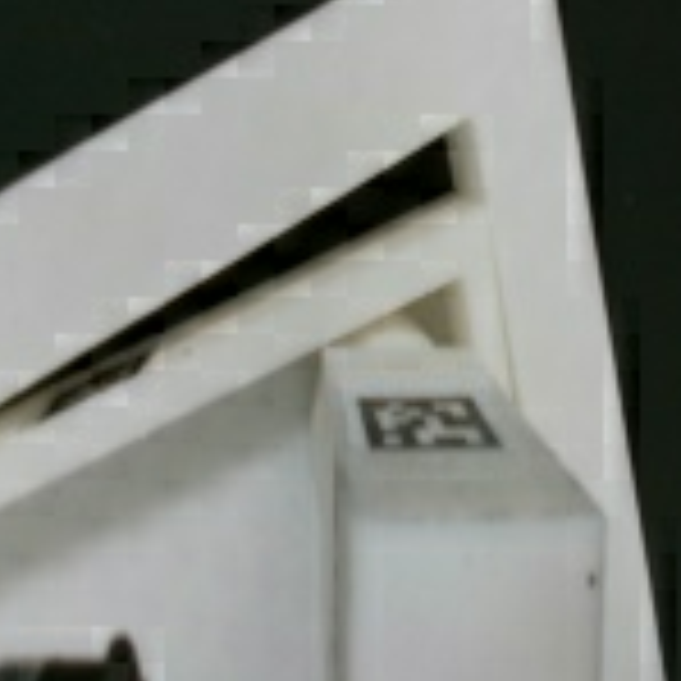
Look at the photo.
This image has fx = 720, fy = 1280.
What's the depth to the spot at <2, 207>? Answer in a sentence.
Answer: Its depth is about 137 mm.
how far away is the spot at <623, 162> from the spot at <2, 207>
Answer in a sentence.
Answer: They're about 137 mm apart.
Please tell me the depth of the spot at <162, 445> as seen from the camera. Answer in a sentence.
Answer: I'd say 169 mm.
At what distance from the camera does the spot at <189, 171> appear? Tell me briefly.
Answer: Roughly 138 mm from the viewpoint.
the depth at the spot at <340, 267>? Tell me briefly.
Answer: Somewhere near 143 mm.
depth check: the spot at <189, 125> vs the spot at <623, 162>, which is farther
Answer in a sentence.
Answer: It's the spot at <623, 162>.
